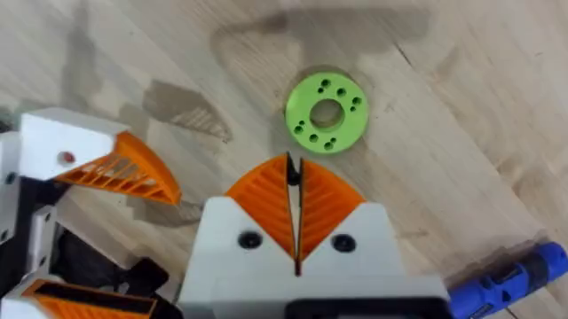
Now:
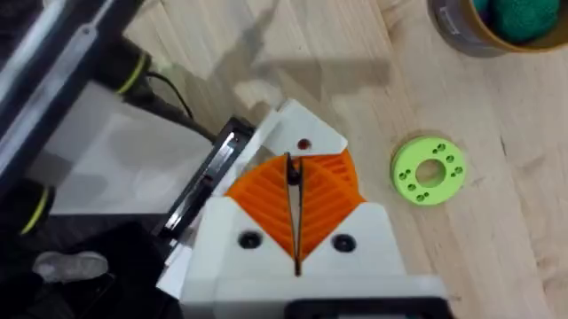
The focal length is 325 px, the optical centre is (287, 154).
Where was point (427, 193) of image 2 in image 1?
[333, 138]
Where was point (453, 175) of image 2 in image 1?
[352, 109]
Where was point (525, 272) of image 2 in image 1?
[488, 182]
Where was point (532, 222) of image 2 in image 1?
[474, 127]
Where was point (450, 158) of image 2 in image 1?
[342, 91]
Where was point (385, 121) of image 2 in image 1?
[260, 77]
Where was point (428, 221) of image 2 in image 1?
[355, 166]
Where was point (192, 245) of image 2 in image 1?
[8, 302]
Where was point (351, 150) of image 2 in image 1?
[238, 120]
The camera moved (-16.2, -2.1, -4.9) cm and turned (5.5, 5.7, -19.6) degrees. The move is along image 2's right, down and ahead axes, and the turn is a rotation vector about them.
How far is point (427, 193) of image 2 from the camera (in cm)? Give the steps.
In image 1: (333, 138)
Lens distortion: small
Without the rotation = (333, 138) rotated by (-5.5, -5.7, 19.6) degrees = (298, 179)
Shift in x = 298 − 427 = -129 px
Pixels from centre = 298 − 287 = 11 px
Depth = (focal length × move right − pixels from centre × move ahead) ÷ shift = (325 × (-16.2) − 11 × (-4.9)) ÷ (-129) = (-5265 − (-53.9)) ÷ (-129) = -5211.1 ÷ (-129) = 40.4 cm
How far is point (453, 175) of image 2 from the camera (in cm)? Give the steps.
In image 1: (352, 109)
Lens distortion: small
Without the rotation = (352, 109) rotated by (-5.5, -5.7, 19.6) degrees = (325, 159)
Shift in x = 325 − 453 = -128 px
Pixels from centre = 325 − 287 = 38 px
Depth = (focal length × move right − pixels from centre × move ahead) ÷ shift = (325 × (-16.2) − 38 × (-4.9)) ÷ (-128) = (-5265 − (-186.2)) ÷ (-128) = -5078.8 ÷ (-128) = 39.7 cm
